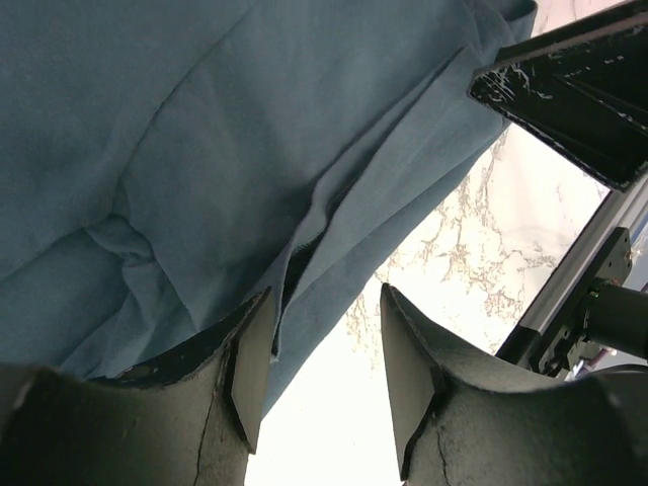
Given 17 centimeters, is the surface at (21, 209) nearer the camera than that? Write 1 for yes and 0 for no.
1
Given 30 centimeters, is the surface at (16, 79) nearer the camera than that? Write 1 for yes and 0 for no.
1
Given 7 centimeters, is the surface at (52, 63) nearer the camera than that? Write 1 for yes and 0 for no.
0
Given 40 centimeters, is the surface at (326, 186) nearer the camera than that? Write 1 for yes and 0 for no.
1
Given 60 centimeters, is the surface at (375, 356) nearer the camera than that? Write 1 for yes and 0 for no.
1
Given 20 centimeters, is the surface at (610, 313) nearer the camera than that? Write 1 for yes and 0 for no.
0
